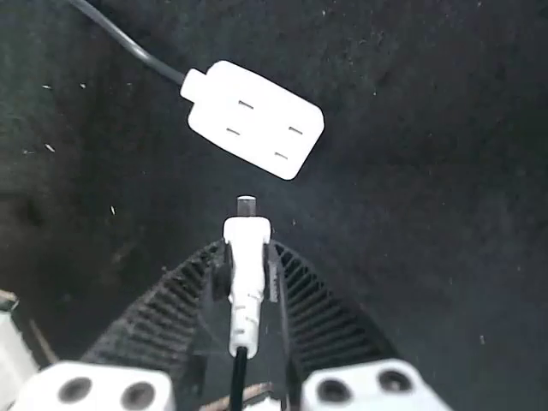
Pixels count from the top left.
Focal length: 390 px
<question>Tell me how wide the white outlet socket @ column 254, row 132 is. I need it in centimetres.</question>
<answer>3.2 cm or so.</answer>
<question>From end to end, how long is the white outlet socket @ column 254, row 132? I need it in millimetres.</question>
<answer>That's around 57 mm.</answer>
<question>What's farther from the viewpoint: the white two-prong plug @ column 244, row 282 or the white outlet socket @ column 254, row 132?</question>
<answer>The white outlet socket lies farther out.</answer>
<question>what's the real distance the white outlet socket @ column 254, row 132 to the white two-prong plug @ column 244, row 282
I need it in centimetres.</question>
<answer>Approximately 6.3 cm.</answer>
